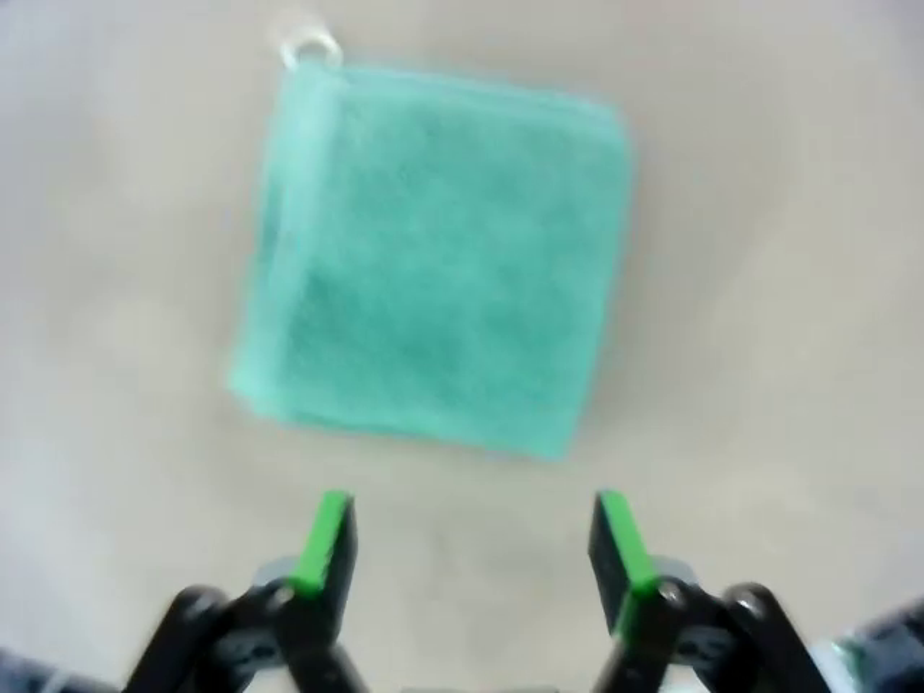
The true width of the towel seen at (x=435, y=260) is 18 cm.
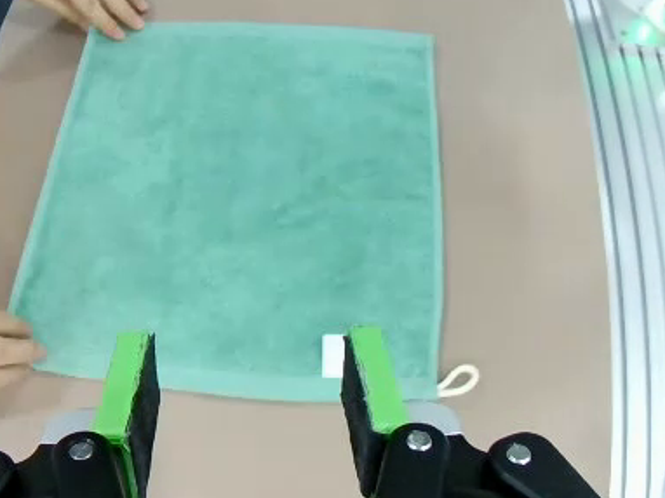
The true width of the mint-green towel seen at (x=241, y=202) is 34 cm.
